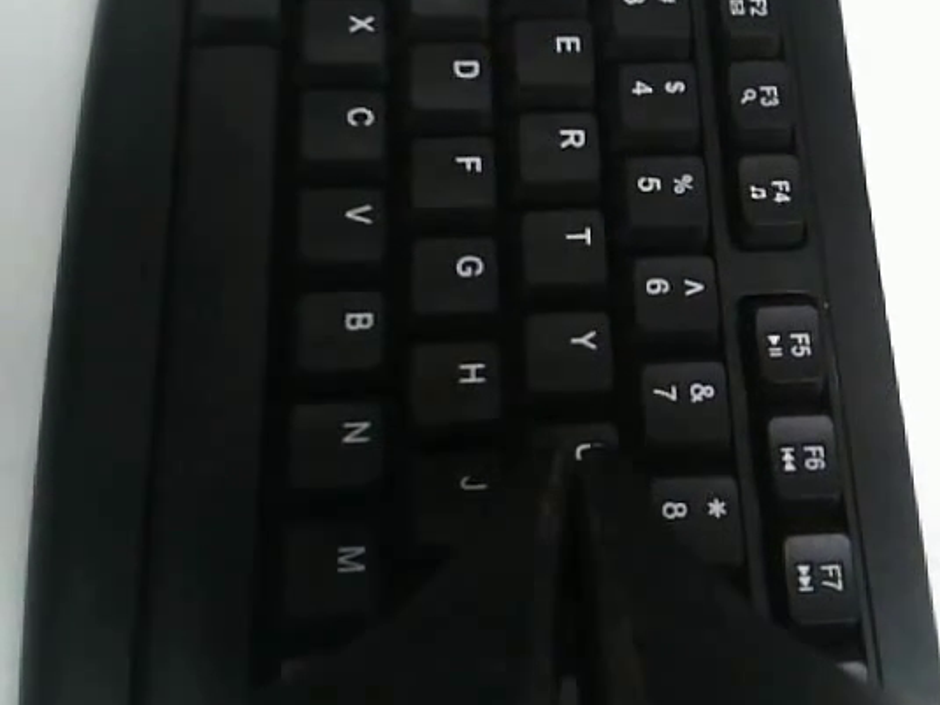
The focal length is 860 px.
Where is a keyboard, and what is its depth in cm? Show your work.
Location: (440, 203)
Endpoints: (53, 348), (889, 348)
Span in the image = 889 − 53 = 836 px
Physical span ≈ 14.4 cm
Distance = focal length × physical span / span in the image = 860 × 14.4 / 836 = 14.8 cm
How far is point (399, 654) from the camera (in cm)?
6.8
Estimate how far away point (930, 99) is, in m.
0.189
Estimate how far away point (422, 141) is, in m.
0.154
